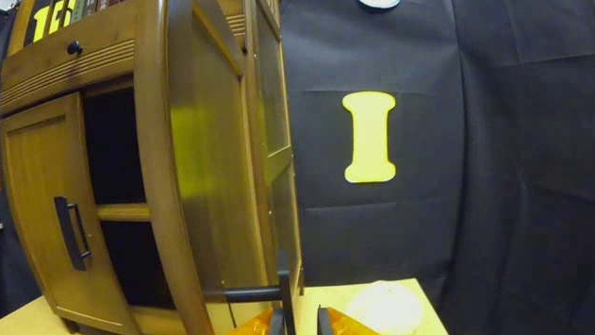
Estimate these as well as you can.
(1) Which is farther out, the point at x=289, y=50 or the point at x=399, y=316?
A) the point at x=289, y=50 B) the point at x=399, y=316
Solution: A
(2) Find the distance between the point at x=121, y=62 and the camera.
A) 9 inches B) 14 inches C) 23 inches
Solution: B
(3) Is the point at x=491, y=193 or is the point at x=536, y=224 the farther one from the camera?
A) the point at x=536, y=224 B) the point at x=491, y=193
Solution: B
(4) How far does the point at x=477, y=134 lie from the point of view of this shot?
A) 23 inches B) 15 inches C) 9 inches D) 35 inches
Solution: D
